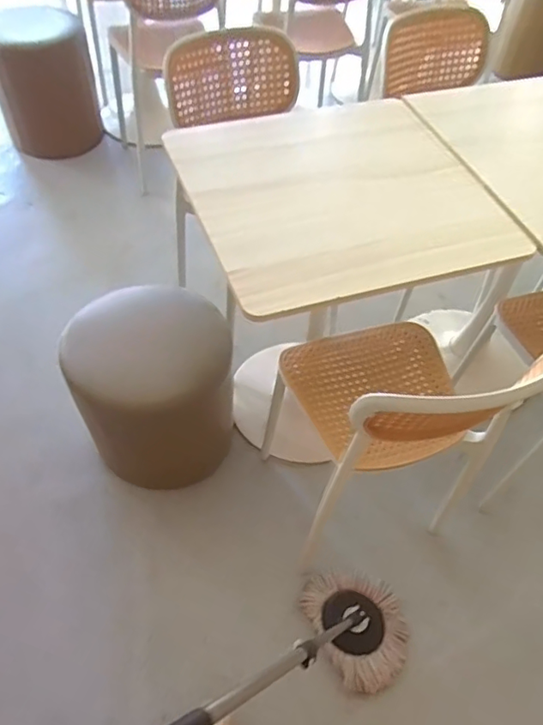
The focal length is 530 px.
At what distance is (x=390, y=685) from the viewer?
3.887 feet

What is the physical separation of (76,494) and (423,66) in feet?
5.224

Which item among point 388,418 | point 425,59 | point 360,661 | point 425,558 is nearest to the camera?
point 388,418

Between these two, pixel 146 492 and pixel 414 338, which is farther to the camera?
pixel 146 492

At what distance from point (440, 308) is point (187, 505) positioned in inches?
47.75

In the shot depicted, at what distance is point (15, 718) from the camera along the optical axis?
1.119m

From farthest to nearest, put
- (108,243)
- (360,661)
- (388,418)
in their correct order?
(108,243), (360,661), (388,418)

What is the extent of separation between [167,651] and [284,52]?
157.4cm

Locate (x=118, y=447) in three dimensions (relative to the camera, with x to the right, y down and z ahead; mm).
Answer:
(-401, 231, 1368)

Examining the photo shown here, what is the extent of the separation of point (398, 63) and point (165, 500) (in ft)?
4.540

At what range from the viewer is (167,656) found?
1210 millimetres

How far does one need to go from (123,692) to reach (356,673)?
575 millimetres

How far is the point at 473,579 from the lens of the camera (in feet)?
4.367

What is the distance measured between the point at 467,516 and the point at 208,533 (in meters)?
0.724

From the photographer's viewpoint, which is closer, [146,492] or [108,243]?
[146,492]

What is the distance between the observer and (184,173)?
121.0 centimetres

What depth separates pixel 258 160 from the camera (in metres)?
1.334

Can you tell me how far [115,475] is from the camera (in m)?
1.518

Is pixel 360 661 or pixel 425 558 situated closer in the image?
pixel 360 661

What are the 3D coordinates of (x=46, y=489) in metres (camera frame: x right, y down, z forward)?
(-0.672, 0.386, 1.529)

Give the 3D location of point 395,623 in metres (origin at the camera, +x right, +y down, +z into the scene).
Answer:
(0.322, 0.671, 1.258)

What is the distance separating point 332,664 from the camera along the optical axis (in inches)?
46.07

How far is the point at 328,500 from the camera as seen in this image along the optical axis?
109.8 centimetres
